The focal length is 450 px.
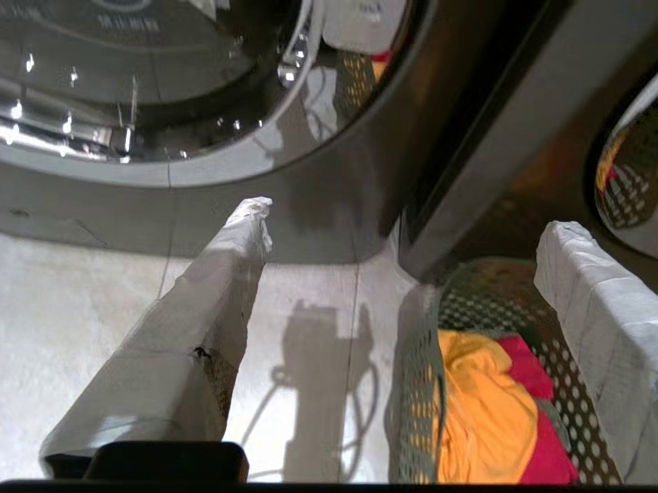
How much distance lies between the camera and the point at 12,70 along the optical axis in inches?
14.27

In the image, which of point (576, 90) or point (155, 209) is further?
point (155, 209)

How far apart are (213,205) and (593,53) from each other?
44.7cm

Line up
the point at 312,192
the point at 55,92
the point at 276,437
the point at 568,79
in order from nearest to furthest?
the point at 568,79 < the point at 55,92 < the point at 312,192 < the point at 276,437

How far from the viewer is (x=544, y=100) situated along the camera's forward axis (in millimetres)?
308

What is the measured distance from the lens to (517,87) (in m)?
0.302

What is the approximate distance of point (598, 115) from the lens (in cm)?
30.9

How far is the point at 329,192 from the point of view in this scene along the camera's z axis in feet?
1.730

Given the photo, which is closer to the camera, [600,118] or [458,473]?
[600,118]

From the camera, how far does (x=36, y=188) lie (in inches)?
21.23

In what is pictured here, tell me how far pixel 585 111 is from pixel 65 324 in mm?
787

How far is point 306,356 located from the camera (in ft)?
2.460

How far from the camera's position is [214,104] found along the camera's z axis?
1.297 feet

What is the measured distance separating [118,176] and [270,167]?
0.167 meters

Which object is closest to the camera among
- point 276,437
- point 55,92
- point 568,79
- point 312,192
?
point 568,79

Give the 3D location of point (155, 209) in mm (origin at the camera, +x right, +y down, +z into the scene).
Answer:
(-223, -48, 593)

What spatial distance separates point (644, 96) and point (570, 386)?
449 mm

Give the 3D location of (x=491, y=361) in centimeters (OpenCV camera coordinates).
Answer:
(22.5, 15.8, 59.6)

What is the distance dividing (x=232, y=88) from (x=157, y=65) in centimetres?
5.7

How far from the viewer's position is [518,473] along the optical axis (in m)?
0.578

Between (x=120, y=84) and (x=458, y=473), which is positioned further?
(x=458, y=473)

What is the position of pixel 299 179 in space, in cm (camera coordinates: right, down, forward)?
(-3.2, -7.5, 50.0)

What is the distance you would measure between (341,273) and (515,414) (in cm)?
37.0
